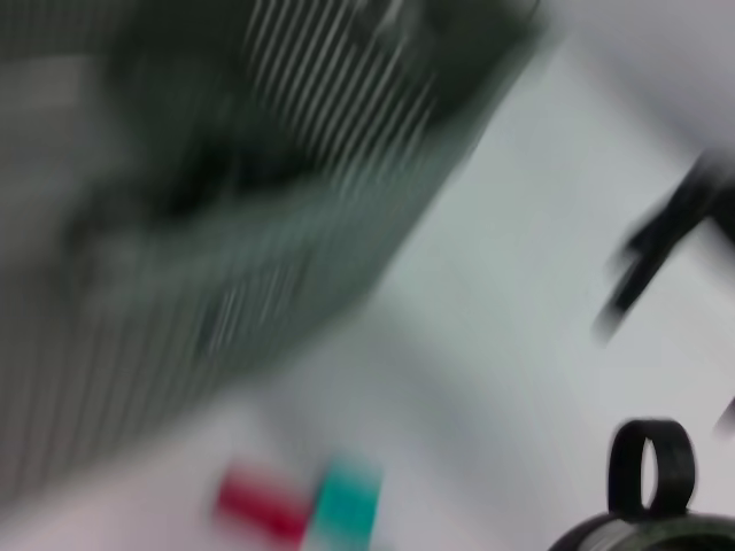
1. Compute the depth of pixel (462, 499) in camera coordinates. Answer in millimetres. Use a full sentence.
The camera is separated from pixel (462, 499) by 427 mm.
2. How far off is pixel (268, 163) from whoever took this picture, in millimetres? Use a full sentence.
In camera coordinates, pixel (268, 163) has a depth of 509 mm.
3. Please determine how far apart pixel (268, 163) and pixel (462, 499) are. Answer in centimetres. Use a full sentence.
The distance of pixel (268, 163) from pixel (462, 499) is about 27 cm.
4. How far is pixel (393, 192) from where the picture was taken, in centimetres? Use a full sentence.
The range from the camera to pixel (393, 192) is 32 cm.
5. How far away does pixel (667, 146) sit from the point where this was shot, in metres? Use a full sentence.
Along the camera's viewing axis, pixel (667, 146) is 0.86 m out.
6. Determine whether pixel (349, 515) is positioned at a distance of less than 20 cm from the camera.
No
